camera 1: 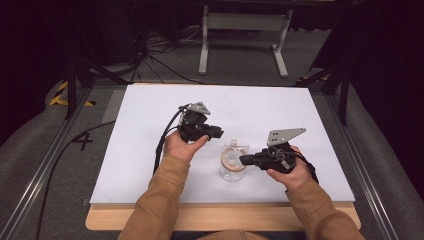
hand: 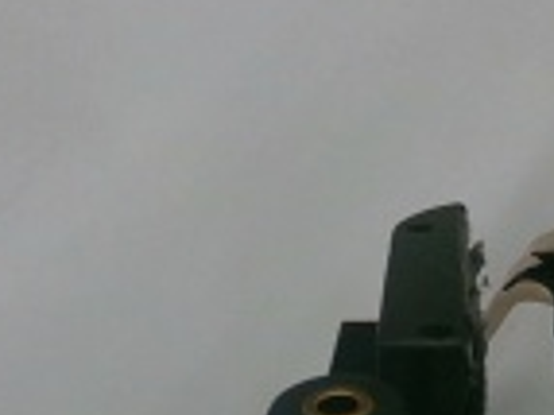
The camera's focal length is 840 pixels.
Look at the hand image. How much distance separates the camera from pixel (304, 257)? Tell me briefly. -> 0.267 metres.
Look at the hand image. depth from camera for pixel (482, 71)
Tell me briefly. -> I'd estimate 0.330 metres.
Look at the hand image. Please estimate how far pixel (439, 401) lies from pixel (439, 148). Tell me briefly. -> approx 0.228 metres
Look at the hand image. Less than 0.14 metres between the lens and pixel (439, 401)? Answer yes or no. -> yes
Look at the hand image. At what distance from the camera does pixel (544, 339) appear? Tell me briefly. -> Depth: 0.250 metres.
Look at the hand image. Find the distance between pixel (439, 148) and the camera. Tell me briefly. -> Close to 0.300 metres.
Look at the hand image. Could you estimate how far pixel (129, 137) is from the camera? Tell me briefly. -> That's 0.295 metres.
